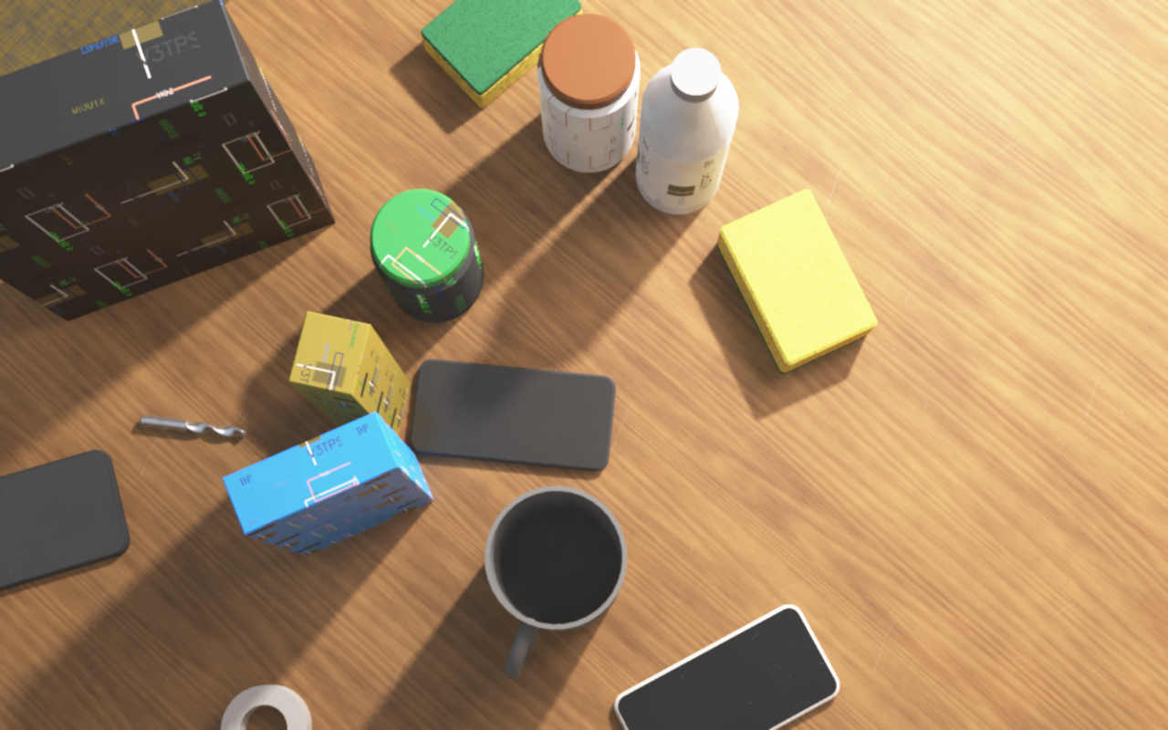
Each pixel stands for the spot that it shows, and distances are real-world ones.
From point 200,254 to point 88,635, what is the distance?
0.275 meters

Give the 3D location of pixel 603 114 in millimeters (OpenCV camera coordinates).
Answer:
(13, -164, 966)

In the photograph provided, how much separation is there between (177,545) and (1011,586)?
0.582 meters

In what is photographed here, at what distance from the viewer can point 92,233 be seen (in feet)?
3.043

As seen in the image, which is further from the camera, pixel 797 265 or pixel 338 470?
pixel 797 265

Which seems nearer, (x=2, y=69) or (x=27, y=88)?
(x=27, y=88)

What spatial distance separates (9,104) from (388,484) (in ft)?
0.991

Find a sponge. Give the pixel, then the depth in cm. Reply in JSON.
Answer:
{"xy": [493, 41], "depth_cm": 106.8}

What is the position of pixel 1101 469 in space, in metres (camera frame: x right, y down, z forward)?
(0.365, 0.074, 1.039)

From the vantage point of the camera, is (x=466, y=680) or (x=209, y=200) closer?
(x=209, y=200)

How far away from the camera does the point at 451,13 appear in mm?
1073

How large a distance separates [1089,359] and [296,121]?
602 mm

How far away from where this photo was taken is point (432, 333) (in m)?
1.061

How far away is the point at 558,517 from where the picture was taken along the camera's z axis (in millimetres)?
1031

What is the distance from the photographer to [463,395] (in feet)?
3.424

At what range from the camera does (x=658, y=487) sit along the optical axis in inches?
40.89

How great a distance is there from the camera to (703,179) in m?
1.005

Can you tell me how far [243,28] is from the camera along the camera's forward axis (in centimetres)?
110.7
